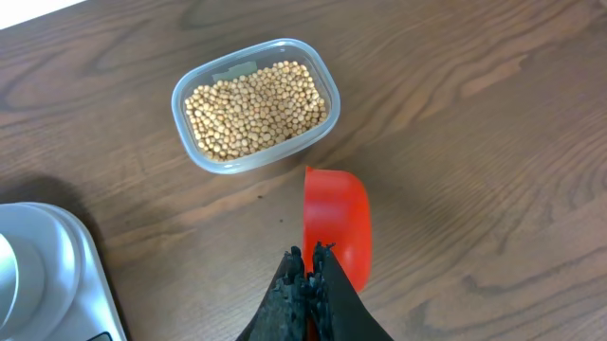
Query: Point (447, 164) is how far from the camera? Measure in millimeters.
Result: 367 millimeters
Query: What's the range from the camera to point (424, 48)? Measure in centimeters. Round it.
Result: 41 centimeters
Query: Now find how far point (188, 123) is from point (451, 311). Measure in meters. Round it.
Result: 0.33 meters
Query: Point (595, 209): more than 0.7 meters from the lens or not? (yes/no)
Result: no
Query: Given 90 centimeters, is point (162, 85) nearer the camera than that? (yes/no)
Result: yes
